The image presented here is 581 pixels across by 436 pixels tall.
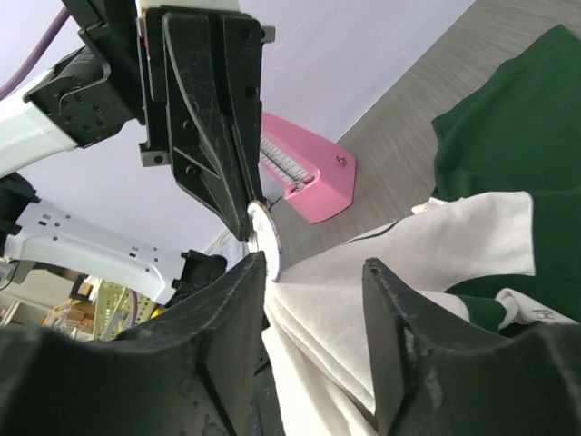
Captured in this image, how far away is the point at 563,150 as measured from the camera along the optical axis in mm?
351

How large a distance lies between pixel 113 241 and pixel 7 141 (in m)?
0.180

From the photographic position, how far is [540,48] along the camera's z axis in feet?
1.432

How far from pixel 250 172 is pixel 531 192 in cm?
28.7

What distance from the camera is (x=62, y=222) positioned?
0.485m

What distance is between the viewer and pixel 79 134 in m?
0.340

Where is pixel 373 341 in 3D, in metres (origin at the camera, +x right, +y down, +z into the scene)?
(0.027, 0.040, 0.124)

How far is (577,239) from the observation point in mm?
284

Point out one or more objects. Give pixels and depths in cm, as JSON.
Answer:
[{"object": "brooch", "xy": [264, 238], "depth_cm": 20.2}]

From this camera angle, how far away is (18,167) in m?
0.385

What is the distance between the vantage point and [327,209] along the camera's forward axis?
0.600 meters

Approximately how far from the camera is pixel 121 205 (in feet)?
2.763

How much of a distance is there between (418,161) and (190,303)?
18.56 inches

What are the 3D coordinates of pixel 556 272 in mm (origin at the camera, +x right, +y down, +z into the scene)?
(202, 41, 282)

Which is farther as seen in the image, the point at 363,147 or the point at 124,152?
the point at 124,152

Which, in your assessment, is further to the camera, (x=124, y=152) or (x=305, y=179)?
(x=124, y=152)

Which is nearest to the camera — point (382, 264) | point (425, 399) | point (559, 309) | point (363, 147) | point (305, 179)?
point (425, 399)

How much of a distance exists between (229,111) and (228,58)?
2.8 centimetres
